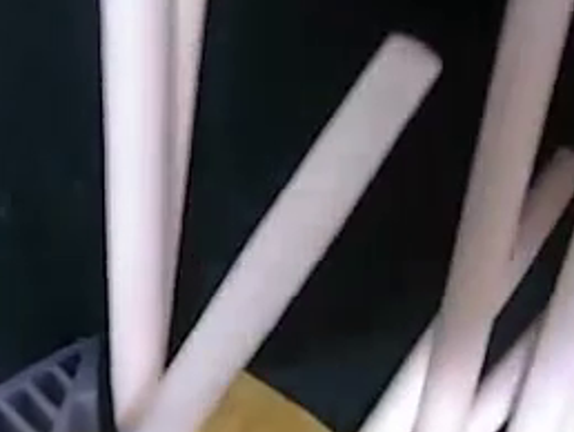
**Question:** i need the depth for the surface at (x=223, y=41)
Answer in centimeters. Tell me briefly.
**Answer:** About 9.4 cm from the camera.

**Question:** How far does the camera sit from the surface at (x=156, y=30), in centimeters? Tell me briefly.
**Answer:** It's about 8.9 cm away.

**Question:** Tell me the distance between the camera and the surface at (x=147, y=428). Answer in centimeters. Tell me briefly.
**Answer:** About 11.2 cm from the camera.

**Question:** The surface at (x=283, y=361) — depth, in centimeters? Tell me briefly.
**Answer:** The camera is 12.2 cm from the surface at (x=283, y=361).

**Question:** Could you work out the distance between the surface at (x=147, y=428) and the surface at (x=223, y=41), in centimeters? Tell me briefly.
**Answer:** Best guess: 4.5 cm.

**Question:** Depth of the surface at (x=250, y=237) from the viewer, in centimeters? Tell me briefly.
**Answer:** About 10.9 cm from the camera.

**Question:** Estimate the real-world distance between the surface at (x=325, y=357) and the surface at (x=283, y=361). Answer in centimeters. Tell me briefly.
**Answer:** 0.5 cm

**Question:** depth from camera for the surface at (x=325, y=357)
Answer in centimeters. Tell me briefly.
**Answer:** Maybe 12.3 cm.

